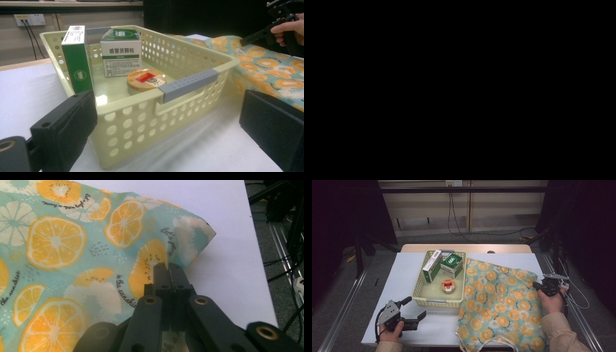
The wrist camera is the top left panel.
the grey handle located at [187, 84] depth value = 144 mm.
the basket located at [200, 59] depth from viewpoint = 257 mm.
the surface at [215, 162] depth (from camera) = 170 mm.
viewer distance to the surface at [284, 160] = 63 mm.
